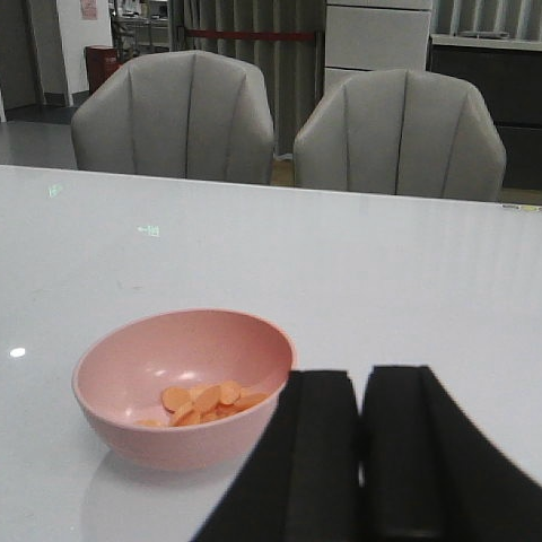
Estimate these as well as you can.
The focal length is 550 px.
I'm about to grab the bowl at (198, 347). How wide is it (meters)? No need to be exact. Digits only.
0.12

